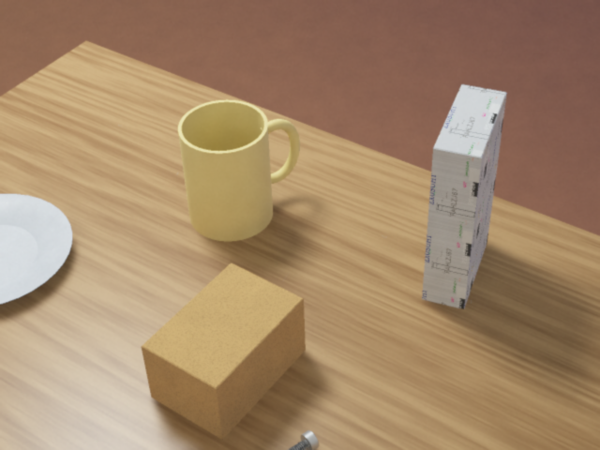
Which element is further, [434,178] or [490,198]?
[490,198]

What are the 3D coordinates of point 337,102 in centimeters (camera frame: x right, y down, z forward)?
(8.8, -29.0, 238.9)

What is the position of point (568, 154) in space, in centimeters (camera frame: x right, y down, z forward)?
(59.1, -15.6, 221.7)

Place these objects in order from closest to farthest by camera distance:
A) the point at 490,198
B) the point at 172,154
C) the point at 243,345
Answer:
1. the point at 243,345
2. the point at 490,198
3. the point at 172,154

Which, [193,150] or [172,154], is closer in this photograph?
[193,150]

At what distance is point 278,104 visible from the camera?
238.9cm

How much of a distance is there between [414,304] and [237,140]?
24.0 cm

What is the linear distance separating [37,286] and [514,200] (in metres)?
1.385

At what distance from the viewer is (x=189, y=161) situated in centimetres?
91.9

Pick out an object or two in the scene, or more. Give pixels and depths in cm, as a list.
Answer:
- mug [231, 176]: 91.4 cm

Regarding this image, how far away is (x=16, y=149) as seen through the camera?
1085mm

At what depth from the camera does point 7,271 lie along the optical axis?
938 millimetres

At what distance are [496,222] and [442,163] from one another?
202mm

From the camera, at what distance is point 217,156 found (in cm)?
89.8

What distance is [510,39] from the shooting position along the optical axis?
257.6 centimetres

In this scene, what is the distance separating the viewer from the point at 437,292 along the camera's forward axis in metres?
0.888

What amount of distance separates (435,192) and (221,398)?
0.778 ft

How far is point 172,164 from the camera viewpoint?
1.058 meters
